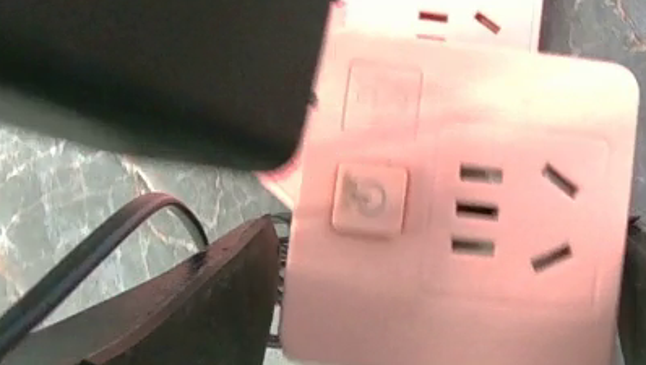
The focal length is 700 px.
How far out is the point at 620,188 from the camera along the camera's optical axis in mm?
117

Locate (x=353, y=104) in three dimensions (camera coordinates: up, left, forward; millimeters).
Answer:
(14, -6, 123)

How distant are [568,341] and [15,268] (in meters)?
0.191

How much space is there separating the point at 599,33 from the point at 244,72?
0.565ft

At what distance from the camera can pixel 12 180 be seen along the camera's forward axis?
250 millimetres

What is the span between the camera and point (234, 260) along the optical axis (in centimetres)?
12.4

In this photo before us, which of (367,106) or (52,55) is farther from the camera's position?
(367,106)

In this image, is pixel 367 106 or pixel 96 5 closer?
pixel 96 5

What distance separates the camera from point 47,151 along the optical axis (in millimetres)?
248

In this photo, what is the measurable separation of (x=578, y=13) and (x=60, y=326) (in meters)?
0.167

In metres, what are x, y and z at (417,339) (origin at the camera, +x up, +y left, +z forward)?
(-0.027, -0.017, 0.120)

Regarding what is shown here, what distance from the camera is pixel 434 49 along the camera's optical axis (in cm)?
12.2

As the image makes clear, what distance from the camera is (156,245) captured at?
0.771 feet

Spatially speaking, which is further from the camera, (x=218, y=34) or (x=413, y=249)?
(x=413, y=249)

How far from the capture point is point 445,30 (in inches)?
6.99

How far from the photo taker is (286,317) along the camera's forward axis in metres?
0.123

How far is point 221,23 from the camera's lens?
55 millimetres

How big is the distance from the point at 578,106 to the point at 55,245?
0.184m

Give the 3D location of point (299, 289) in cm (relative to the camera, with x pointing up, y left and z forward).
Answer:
(-1.8, 0.3, 12.3)

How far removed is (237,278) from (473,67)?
0.179ft

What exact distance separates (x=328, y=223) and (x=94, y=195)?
0.461 feet
